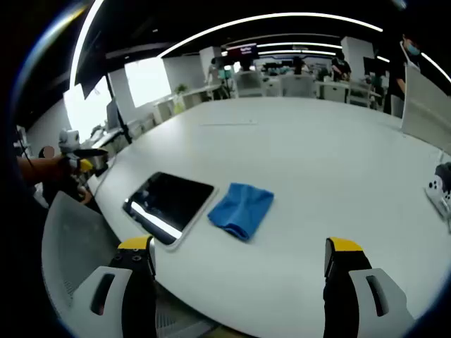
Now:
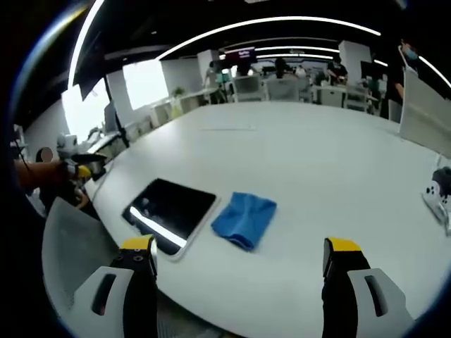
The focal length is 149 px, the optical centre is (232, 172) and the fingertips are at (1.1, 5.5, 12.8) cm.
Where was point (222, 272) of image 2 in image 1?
[217, 262]
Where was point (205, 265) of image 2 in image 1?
[200, 255]
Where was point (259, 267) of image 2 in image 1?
[255, 258]
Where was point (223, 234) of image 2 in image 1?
[218, 224]
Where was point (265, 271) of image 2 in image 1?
[260, 262]
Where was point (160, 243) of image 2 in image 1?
[157, 234]
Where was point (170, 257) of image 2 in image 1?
[166, 247]
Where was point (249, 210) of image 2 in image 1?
[245, 201]
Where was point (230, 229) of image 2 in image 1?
[225, 218]
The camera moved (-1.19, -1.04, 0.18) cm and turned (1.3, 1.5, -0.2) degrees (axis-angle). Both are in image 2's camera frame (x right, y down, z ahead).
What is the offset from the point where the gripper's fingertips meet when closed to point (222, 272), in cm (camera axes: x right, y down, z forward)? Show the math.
In image 1: (217, 262)
Lens distortion: large, but it mostly cancels out here
Corrected for the turn = (217, 262) rotated by (-1.3, -1.5, 0.2) degrees = (212, 267)
Parallax in x = 212 − 222 = -10 px
Pixels from centre = 212 − 232 = -20 px
Depth = (focal length × move right − pixels from centre × move ahead) / parallax = (149 × (-1.19) − (-20) × 0.18) / (-10) = (-177.31 − (-3.6)) / (-10) = -173.71 / (-10) = 17.4 cm
Right of the camera ≈ -1.4 cm
Down from the camera ≈ 14.0 cm
From the fingertips = (right, down, depth) − fingertips = (-1.4, 14.0, 17.4) − (1.1, 5.5, 12.8) = (-2.5, 8.5, 4.6) cm
Would closing now pinch that exact spot? no
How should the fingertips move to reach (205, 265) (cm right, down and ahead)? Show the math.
In image 1: (200, 255)
Lens distortion: too large to triangulate
Estimated depth ≈ 18.7 cm
Right of the camera ≈ -4.0 cm
Down from the camera ≈ 13.9 cm
From the fingertips = (right, down, depth) − fingertips = (-4.0, 13.9, 18.7) − (1.1, 5.5, 12.8) = (-5.1, 8.4, 5.9) cm
Would closing now pinch that exact spot? no
